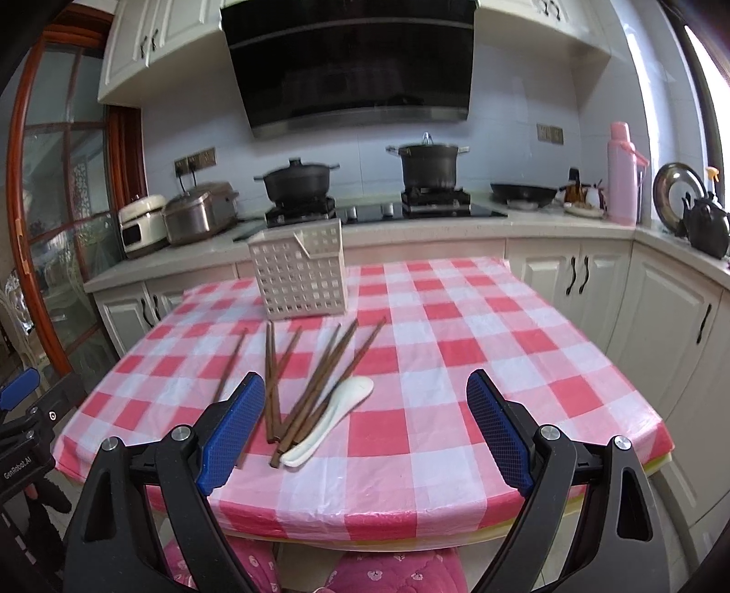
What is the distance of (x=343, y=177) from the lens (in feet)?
3.765

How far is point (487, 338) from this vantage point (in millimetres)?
364

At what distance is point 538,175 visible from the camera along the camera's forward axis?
1118 mm

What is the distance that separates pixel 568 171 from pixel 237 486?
1.710 meters

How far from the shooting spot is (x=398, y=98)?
888mm

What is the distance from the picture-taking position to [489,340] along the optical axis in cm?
36.2

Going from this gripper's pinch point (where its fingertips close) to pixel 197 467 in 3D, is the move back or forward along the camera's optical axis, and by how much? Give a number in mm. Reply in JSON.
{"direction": "back", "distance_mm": 72}

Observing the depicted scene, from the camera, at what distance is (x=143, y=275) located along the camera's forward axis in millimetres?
694

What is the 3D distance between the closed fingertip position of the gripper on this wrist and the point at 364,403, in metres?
0.171

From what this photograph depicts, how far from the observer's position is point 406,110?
3.059 feet

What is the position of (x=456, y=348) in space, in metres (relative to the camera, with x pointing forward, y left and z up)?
(0.356, -0.119, -0.062)

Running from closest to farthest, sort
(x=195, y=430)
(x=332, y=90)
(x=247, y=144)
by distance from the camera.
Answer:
1. (x=195, y=430)
2. (x=332, y=90)
3. (x=247, y=144)

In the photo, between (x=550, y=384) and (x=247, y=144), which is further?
(x=247, y=144)

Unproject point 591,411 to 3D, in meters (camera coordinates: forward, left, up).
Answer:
(0.212, -0.241, -0.118)

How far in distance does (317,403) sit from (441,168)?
79.9 cm

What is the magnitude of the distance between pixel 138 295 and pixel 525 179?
1717 mm

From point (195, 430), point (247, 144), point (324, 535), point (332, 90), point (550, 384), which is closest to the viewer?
point (195, 430)

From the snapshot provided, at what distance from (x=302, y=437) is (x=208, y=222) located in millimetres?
923

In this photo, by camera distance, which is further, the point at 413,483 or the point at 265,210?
the point at 265,210

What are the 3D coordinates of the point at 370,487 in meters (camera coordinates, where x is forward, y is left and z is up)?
(0.193, -0.003, -0.152)

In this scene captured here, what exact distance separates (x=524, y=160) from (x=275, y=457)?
147.4 cm

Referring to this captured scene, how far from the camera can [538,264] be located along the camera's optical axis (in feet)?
2.362

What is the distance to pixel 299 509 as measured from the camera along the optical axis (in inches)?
6.92

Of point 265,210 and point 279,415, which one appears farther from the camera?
point 265,210

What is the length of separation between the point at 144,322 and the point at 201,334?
1.938 ft

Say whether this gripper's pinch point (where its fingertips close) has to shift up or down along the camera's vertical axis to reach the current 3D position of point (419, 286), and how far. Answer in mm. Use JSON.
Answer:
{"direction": "up", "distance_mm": 66}

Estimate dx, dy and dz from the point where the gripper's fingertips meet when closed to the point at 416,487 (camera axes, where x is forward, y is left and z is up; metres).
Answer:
(0.060, -0.039, -0.113)
